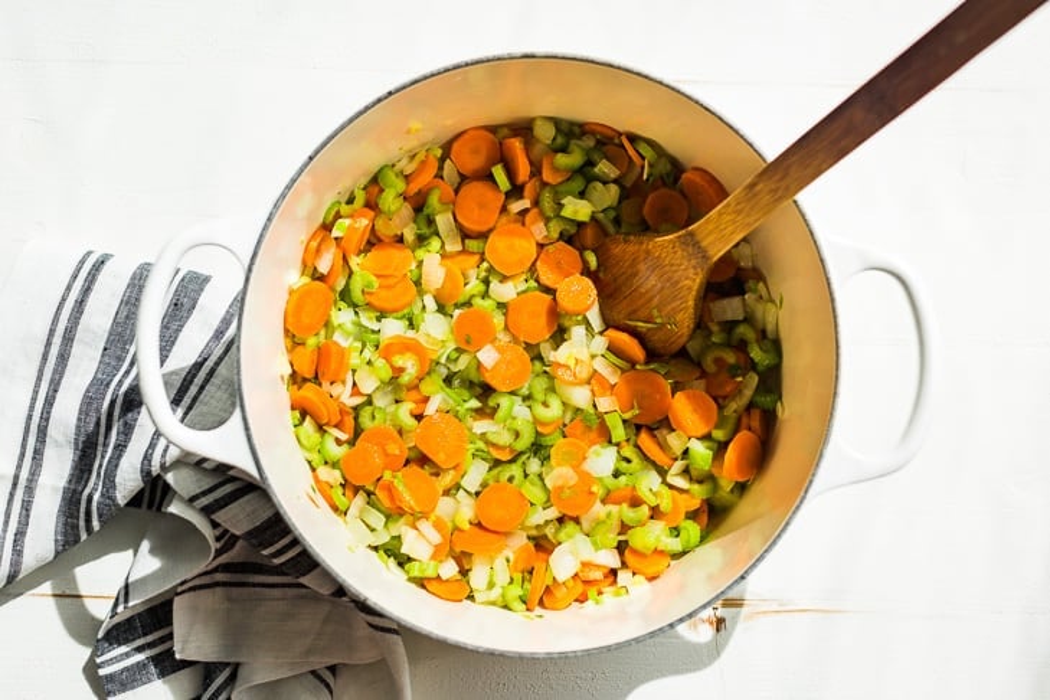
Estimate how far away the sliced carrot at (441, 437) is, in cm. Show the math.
Opposite edges: (441, 412), (441, 468)
Actual size ≈ 2.8 cm
Size in pixels = 468 − 412 = 56 px
Focal length ≈ 1390 px
Depth = focal length × actual size ÷ size in pixels = 1390 × 2.8 ÷ 56 = 69.5 cm
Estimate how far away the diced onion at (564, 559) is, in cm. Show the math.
Opposite edges: (557, 546), (570, 578)
Actual size ≈ 1.7 cm
Size in pixels = √((570 − 557)² + (578 − 546)²) = 35 px
Depth = focal length × actual size ÷ size in pixels = 1390 × 1.7 ÷ 35 = 67.5 cm
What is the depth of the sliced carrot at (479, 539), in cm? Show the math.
Opposite edges: (451, 536), (506, 545)
Actual size ≈ 2.8 cm
Size in pixels = √((506 − 451)² + (545 − 536)²) = 56 px
Depth = focal length × actual size ÷ size in pixels = 1390 × 2.8 ÷ 56 = 69.5 cm
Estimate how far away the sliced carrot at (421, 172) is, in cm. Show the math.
Opposite edges: (437, 157), (405, 196)
Actual size ≈ 2.5 cm
Size in pixels = √((437 − 405)² + (196 − 157)²) = 50 px
Depth = focal length × actual size ÷ size in pixels = 1390 × 2.5 ÷ 50 = 69.5 cm
